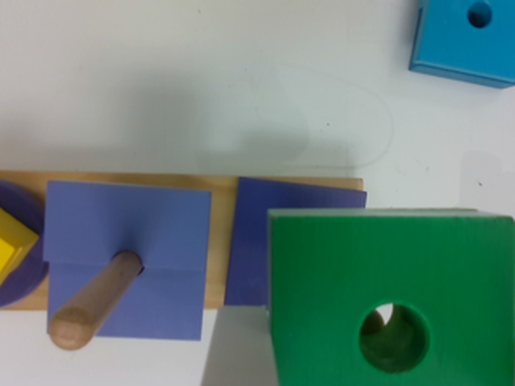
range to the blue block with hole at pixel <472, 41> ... 31.5cm
